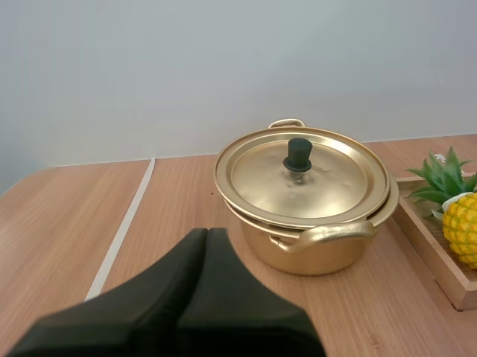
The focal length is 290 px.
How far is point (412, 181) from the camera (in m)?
0.349
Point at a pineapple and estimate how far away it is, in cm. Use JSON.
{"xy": [449, 190], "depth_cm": 28.3}
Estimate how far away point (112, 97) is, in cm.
43.6
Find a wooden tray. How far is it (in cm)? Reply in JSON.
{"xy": [456, 278], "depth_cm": 23.2}
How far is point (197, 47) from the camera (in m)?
0.404
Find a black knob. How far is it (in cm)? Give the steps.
Position in the image: (297, 163)
Edges: (296, 172), (299, 138)
Span in pixels = sqrt((299 - 296)^2 + (172 - 138)^2) = 34 px
True span: about 3.3 cm
Depth = focal length * true span / span in pixels = 290 * 3.3 / 34 = 28.1 cm
